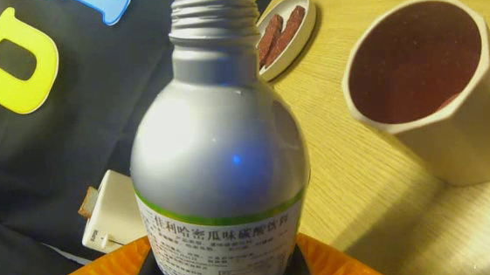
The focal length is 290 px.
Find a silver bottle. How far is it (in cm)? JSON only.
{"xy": [219, 150], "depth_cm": 7.7}
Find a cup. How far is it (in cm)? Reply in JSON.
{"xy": [397, 100], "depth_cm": 14.6}
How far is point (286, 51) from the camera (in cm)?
39.4
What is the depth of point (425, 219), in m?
0.145
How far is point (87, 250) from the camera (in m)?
0.808
